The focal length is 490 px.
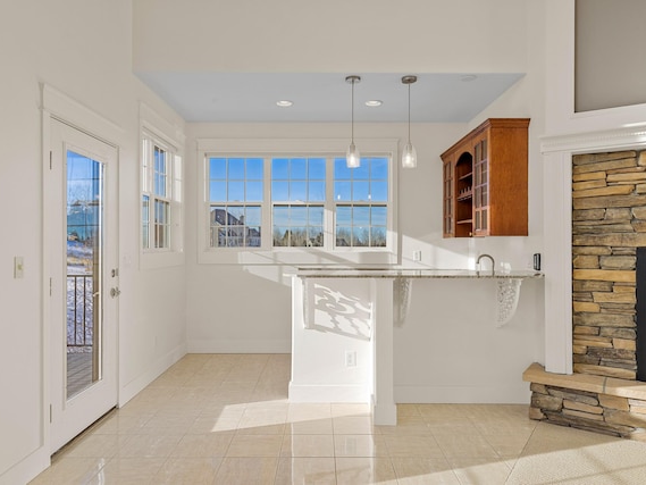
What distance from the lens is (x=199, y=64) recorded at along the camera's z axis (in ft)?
13.1

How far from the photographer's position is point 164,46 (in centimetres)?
398

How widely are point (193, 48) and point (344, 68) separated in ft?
4.07

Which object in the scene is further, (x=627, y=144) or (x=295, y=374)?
(x=295, y=374)

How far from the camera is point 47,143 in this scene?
2.80 meters

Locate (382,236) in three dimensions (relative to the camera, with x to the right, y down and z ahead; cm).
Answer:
(71, -7, 587)

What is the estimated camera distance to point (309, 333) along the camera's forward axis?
390cm

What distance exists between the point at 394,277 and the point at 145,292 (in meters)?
2.32

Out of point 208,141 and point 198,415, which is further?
point 208,141

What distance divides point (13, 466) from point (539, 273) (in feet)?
11.6

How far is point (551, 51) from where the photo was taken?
361 cm

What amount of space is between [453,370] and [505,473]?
3.91ft

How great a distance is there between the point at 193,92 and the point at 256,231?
1.88m

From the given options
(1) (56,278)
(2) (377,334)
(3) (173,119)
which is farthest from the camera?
(3) (173,119)

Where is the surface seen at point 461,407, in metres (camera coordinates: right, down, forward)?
(1.08, 1.28, 3.80)

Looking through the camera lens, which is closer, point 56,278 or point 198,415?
point 56,278

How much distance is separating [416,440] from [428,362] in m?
0.81

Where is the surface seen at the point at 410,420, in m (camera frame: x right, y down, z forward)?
(0.63, 1.28, 3.52)

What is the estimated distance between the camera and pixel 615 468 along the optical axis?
2.78 metres

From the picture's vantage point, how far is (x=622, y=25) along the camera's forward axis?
3.37m

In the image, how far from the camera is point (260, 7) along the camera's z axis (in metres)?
3.99

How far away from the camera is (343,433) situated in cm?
330

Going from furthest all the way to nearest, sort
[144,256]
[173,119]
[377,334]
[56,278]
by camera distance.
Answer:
[173,119] > [144,256] > [377,334] > [56,278]
